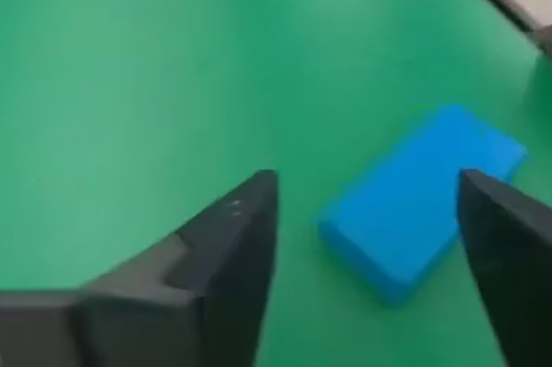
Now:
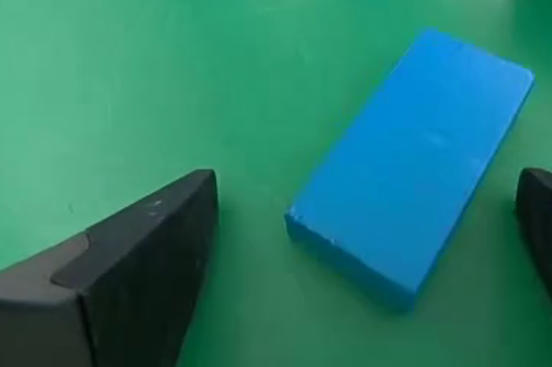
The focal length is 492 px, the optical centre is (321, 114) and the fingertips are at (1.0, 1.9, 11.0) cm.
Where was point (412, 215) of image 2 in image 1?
[412, 233]
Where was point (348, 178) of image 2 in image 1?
[369, 200]
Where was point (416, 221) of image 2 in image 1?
[415, 238]
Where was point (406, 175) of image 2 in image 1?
[413, 206]
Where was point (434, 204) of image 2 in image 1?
[430, 229]
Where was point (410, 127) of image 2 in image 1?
[423, 173]
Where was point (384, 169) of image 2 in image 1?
[398, 199]
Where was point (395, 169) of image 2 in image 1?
[406, 200]
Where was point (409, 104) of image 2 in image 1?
[425, 156]
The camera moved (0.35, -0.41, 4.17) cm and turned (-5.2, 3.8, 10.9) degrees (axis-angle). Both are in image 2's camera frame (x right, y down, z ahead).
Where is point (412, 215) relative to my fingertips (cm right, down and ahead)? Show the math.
Match in image 1: (412, 233)
Lens distortion: small
Without the rotation = (412, 233) rotated by (5.2, -3.8, -10.9) degrees = (394, 170)
Shift in y = 170 − 215 = -45 px
Pixels from centre = 170 − 114 = 56 px
Depth = (focal length × move down − pixels from centre × move ahead) / shift = (492 × (-0.41) − 56 × 4.17) / (-45) = (-201.72 − 233.52) / (-45) = -435.24 / (-45) = 9.7 cm
Right of the camera = (x − centre x) × depth / focal length = (412 − 321) × 9.7 / 492 = 1.8 cm
Down from the camera = (y − centre y) × depth / focal length = (215 − 114) × 9.7 / 492 = 2.0 cm
From the fingertips = (right, down, depth) − fingertips = (1.8, 2.0, 9.7) − (1.0, 1.9, 11.0) = (0.8, 0.1, -1.3) cm
Between the fingers? yes
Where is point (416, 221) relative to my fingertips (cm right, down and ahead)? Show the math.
Match in image 1: (415, 238)
Lens distortion: small
Without the rotation = (415, 238) rotated by (5.2, -3.8, -10.9) degrees = (397, 174)
Shift in y = 174 − 221 = -47 px
Pixels from centre = 174 − 114 = 60 px
Depth = (focal length × move down − pixels from centre × move ahead) / shift = (492 × (-0.41) − 60 × 4.17) / (-47) = (-201.72 − 250.2) / (-47) = -451.92 / (-47) = 9.6 cm
Right of the camera = (x − centre x) × depth / focal length = (416 − 321) × 9.6 / 492 = 1.9 cm
Down from the camera = (y − centre y) × depth / focal length = (221 − 114) × 9.6 / 492 = 2.1 cm
From the fingertips = (right, down, depth) − fingertips = (1.9, 2.1, 9.6) − (1.0, 1.9, 11.0) = (0.9, 0.2, -1.4) cm
Between the fingers? yes
